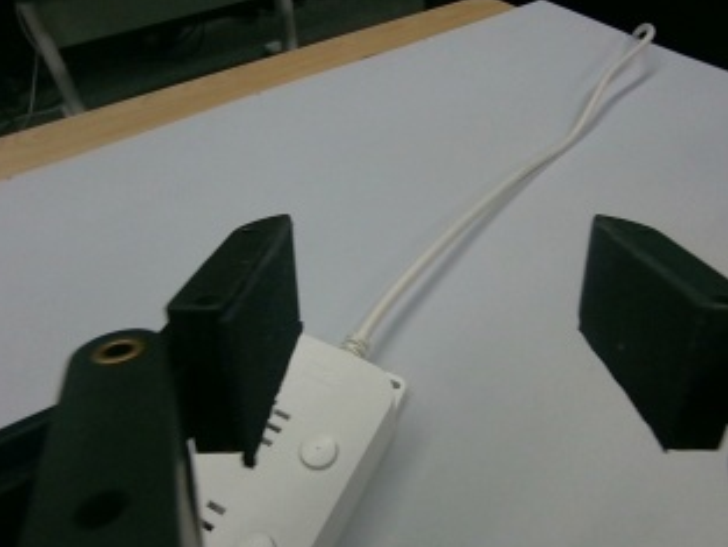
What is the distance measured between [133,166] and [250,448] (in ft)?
1.212

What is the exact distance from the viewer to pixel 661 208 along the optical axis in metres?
0.349

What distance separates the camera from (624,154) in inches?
15.69

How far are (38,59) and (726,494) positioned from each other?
6.353ft

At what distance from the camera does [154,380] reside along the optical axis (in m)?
0.070

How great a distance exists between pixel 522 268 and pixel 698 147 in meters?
0.228

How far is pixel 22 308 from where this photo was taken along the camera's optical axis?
305 millimetres

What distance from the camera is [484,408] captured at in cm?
24.8

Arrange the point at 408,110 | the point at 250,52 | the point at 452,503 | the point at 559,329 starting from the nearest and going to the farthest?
the point at 452,503, the point at 559,329, the point at 408,110, the point at 250,52

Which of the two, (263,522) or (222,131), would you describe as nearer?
(263,522)

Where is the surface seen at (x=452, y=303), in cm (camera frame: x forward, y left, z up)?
(29.6, -5.3, -1.8)

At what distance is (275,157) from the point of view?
0.405 m

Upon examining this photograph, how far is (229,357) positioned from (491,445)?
0.189 m

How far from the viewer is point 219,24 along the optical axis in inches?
90.14

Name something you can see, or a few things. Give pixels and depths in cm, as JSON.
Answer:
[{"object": "power strip", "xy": [303, 455], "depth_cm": 20.0}]

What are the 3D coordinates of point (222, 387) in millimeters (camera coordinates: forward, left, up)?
(80, 22, -18)

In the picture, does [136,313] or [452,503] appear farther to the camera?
[136,313]

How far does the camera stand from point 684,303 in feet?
0.242
